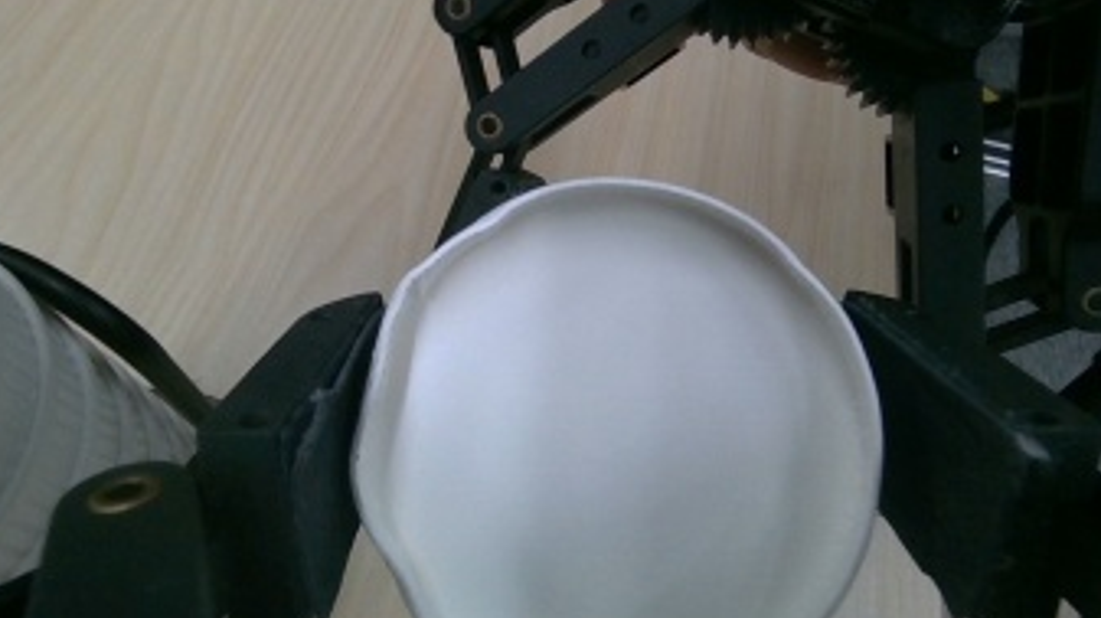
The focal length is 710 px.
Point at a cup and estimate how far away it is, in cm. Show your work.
Position in the image: (619, 443)
Edge pixels: (357, 431), (880, 431)
Apparent span = 880 - 357 = 523 px
True span ~ 5.8 cm
Depth = focal length * true span / apparent span = 710 * 5.8 / 523 = 7.9 cm
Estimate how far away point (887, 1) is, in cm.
11.1
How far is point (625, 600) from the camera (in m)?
0.077
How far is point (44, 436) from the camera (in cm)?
11.9
